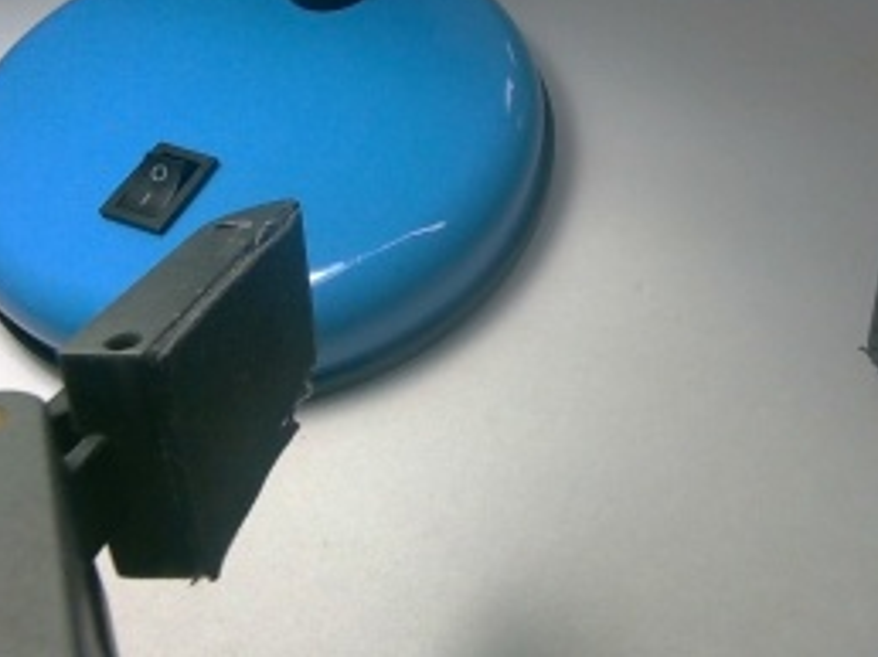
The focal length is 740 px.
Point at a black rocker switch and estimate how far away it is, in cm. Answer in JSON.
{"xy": [168, 178], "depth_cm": 15.6}
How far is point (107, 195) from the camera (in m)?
0.16
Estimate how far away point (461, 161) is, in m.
0.16
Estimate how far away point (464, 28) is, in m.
0.19
